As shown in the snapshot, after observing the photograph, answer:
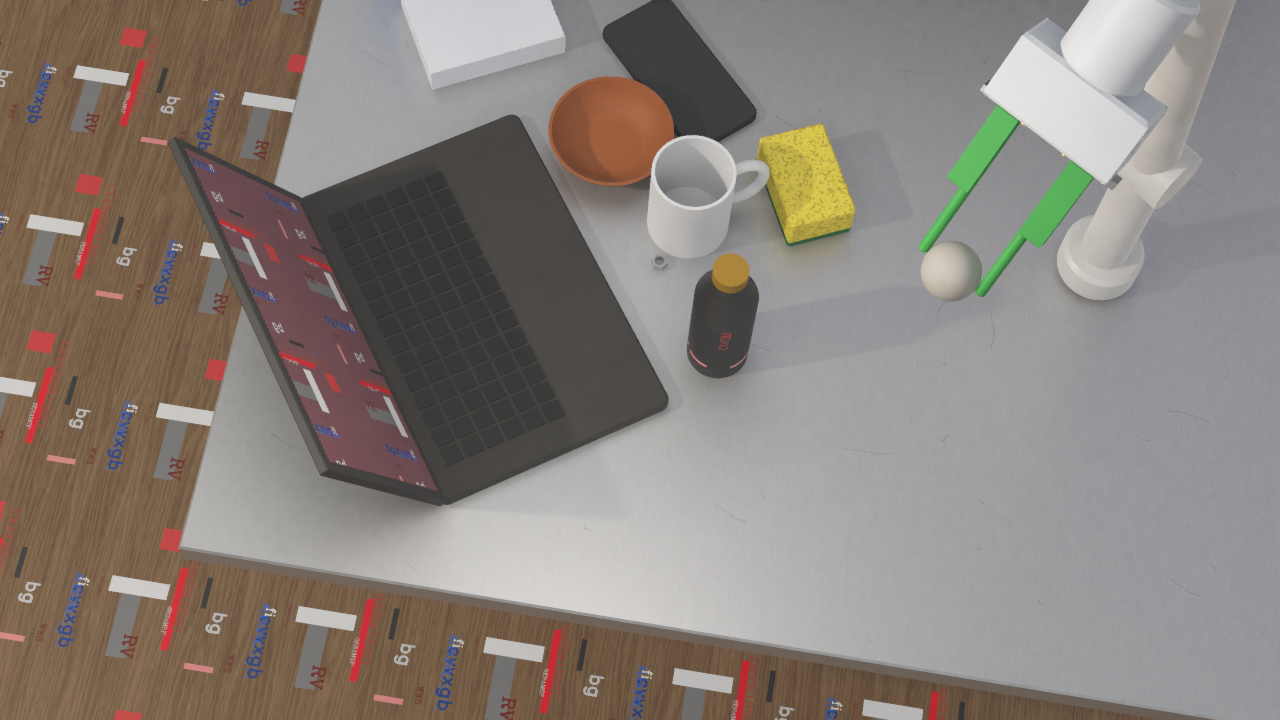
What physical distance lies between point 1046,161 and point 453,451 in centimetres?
61.3

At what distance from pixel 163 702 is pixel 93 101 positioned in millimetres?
797

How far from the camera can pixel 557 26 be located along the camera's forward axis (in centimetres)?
197.1

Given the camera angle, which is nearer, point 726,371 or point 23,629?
point 726,371

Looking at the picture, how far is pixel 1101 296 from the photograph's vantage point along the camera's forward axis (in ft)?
6.23

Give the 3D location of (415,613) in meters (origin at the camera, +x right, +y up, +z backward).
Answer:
(-0.259, -0.292, -2.459)

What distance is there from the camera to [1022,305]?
1905mm

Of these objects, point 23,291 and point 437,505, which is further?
point 23,291

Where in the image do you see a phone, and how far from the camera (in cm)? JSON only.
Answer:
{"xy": [679, 70], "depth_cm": 198.1}

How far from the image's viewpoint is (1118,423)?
1862 mm

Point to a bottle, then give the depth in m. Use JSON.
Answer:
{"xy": [722, 318], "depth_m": 1.759}

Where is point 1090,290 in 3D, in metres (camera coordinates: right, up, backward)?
(0.400, 0.062, -1.892)

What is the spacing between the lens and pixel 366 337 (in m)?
1.85

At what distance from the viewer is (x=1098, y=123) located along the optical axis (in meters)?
1.39

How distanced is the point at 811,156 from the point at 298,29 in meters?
1.08

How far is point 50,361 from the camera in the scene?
8.430 feet

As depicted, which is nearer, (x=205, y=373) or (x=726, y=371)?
(x=726, y=371)

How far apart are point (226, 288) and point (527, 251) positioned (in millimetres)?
830

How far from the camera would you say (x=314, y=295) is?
1799mm
